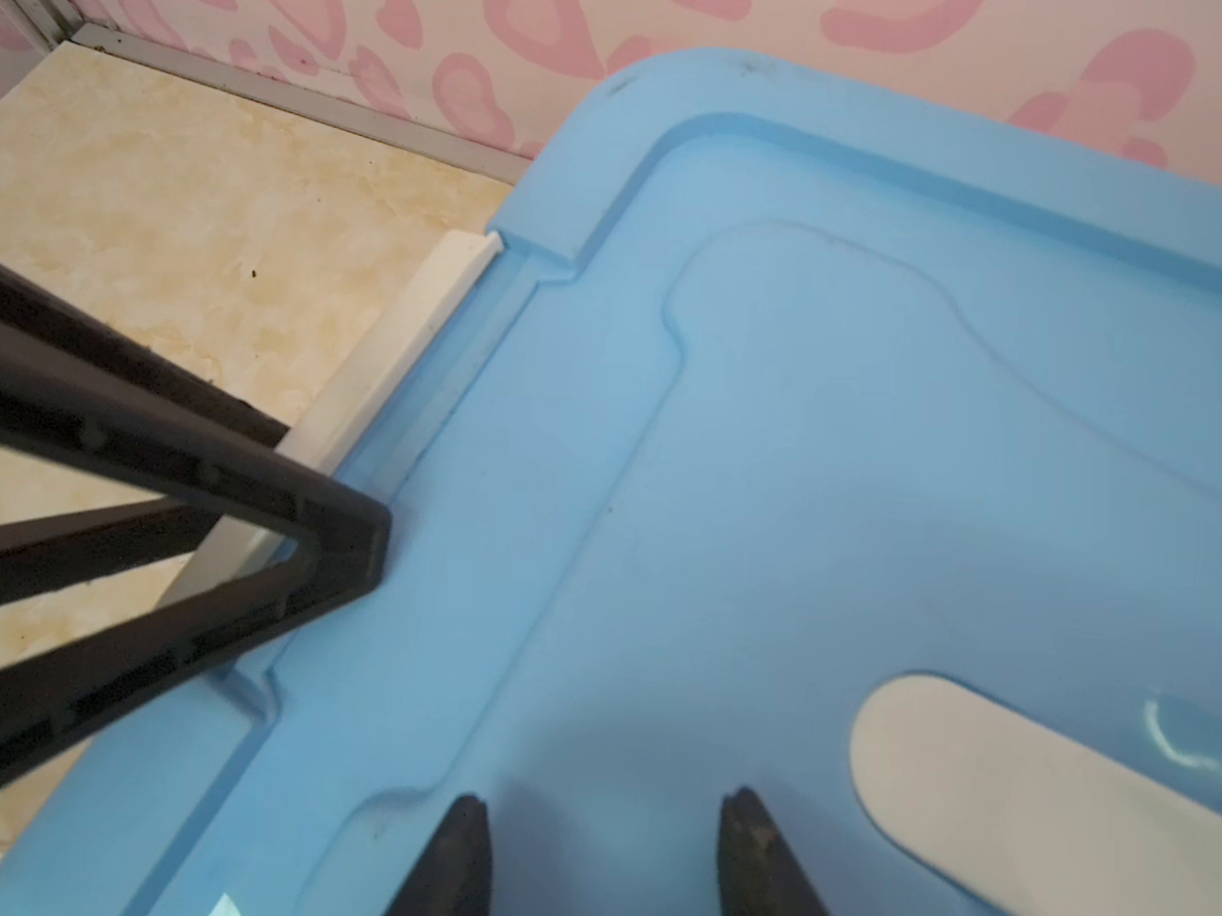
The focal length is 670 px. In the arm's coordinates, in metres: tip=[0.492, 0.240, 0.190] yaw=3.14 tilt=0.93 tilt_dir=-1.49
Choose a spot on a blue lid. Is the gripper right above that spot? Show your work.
Blue lid: at (874, 387)
Where the gripper would land: (596, 832)
Gap right in the image ≈ 0.052 m
Gap up in the image ≈ 0.068 m
Image right, in the arm's axes = (cos(yaw), sin(yaw)) = (cos(3.14), sin(3.14)) = (-1.000, 0.002)
Image up, in the arm's axes = (-sin(yaw), cos(yaw)) = (-0.002, -1.000)
Move = gap right · image right + gap up · image up = 0.052 · (-1.000, 0.002) + 0.068 · (-0.002, -1.000) = (-0.052, -0.068) m
New position = tip + move = (0.492, 0.240) + (-0.052, -0.068) = (0.440, 0.172) m
Length of the move = √((-0.052)² + (-0.068)²) = 0.086 m
Lined up (within 0.02 m)? 0.086 ≥ 0.02, so no
